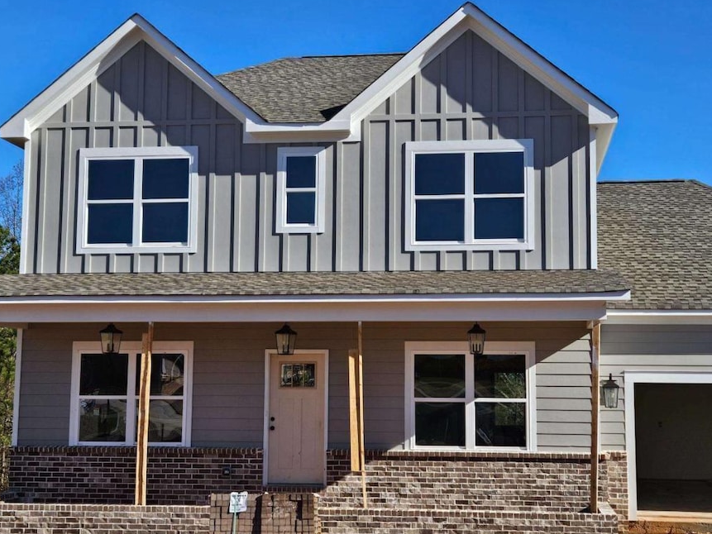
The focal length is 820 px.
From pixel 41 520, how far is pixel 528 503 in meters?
6.58

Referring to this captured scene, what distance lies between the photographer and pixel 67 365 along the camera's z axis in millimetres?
12792

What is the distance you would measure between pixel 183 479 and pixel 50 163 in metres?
5.47

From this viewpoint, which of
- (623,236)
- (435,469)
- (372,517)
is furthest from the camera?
(623,236)

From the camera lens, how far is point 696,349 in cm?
1197

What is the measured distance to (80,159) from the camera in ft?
43.1

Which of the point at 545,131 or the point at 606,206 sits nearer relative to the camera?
the point at 545,131

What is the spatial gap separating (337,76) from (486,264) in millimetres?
5166

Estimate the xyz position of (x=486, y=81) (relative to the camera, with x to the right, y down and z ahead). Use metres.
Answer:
(2.01, -2.85, 12.57)

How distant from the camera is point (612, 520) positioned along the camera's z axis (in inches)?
386

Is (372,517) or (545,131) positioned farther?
(545,131)

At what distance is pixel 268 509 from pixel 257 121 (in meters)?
6.04

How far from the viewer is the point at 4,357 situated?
24259 mm

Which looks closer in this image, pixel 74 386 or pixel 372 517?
pixel 372 517

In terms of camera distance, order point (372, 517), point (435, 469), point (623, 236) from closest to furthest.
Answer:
point (372, 517) → point (435, 469) → point (623, 236)

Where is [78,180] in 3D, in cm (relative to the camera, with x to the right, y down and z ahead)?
(-440, -137, 1311)

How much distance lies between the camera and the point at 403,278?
1177 centimetres

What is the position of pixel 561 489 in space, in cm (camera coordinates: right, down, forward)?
(296, 321, 1166)

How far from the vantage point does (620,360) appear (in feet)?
39.8

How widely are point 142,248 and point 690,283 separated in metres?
8.52

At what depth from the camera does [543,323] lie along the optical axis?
39.4 ft

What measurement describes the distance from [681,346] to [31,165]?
34.5ft

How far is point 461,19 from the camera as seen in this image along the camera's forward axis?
492 inches
